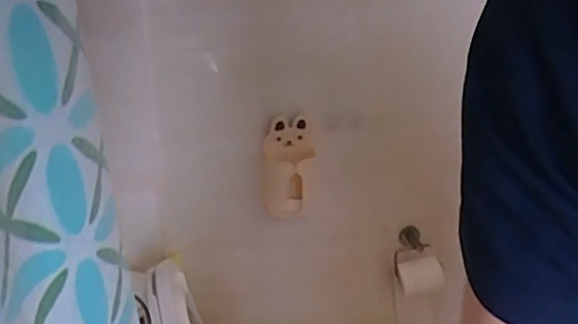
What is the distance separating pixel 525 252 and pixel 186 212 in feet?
4.016

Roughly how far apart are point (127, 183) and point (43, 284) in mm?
988

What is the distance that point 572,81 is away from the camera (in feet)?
0.809

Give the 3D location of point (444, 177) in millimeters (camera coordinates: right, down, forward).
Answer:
(437, 44, 1677)

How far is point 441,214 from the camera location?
1717 millimetres

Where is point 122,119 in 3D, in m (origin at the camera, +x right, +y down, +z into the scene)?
(-0.274, -0.070, 0.986)

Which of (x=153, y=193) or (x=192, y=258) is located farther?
(x=192, y=258)

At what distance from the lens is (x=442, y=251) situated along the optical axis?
5.673 feet

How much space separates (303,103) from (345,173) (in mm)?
247

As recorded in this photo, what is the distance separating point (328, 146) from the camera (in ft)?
4.892

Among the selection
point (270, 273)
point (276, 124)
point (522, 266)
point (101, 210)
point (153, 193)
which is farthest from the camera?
point (270, 273)

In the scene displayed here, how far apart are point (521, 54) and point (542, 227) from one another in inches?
3.19

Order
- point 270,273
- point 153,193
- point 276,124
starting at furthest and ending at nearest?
1. point 270,273
2. point 276,124
3. point 153,193

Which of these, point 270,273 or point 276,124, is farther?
point 270,273

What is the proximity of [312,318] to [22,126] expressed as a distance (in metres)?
1.604

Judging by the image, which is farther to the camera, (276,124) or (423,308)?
(423,308)

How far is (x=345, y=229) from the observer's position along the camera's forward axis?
1.664 meters

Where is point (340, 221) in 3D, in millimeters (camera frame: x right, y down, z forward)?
(143, 164, 1644)

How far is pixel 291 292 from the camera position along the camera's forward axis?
167.4 centimetres

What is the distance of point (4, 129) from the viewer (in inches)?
7.74

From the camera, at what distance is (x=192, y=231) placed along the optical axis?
1.507 meters

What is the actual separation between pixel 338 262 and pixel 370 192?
0.233 meters

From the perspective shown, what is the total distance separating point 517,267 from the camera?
0.970 feet
